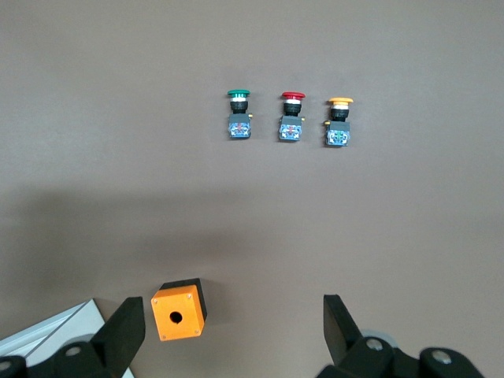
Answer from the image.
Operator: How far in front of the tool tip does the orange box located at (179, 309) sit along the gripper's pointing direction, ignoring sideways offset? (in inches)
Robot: 12.8
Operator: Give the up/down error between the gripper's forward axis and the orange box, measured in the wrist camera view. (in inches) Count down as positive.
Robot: 7.0
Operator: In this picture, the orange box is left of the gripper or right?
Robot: left
